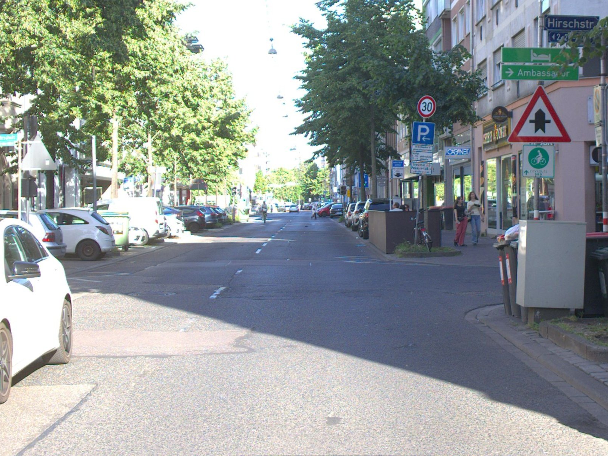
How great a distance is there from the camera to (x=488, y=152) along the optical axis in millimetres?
50687

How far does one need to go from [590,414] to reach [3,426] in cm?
425

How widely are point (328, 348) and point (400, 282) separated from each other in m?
11.1

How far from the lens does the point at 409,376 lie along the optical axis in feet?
37.8

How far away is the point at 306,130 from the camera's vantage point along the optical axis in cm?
7575

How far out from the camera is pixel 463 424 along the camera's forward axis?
9.16 meters

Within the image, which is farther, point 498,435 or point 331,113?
point 331,113

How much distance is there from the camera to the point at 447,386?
10950 mm

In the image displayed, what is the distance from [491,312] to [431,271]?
9.56 meters

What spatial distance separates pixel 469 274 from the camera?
27.0m

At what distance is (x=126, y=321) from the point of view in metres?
16.7

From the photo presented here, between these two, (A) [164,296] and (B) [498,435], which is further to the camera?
(A) [164,296]

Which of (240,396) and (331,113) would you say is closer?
(240,396)

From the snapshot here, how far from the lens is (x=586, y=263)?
1515cm

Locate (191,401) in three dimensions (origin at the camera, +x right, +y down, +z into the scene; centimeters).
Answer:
(-86, 133, 1001)

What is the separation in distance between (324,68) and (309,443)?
182ft

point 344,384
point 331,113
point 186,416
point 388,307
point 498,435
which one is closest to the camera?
point 498,435

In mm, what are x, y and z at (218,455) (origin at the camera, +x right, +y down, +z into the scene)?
(-524, 1387, 8013)

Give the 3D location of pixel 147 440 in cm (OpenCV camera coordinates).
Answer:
(-100, 136, 839)

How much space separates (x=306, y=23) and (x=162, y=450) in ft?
185

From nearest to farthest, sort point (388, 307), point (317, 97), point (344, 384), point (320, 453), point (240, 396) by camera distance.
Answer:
point (320, 453) < point (240, 396) < point (344, 384) < point (388, 307) < point (317, 97)

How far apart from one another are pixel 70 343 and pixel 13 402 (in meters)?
2.40

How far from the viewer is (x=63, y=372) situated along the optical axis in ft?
39.0
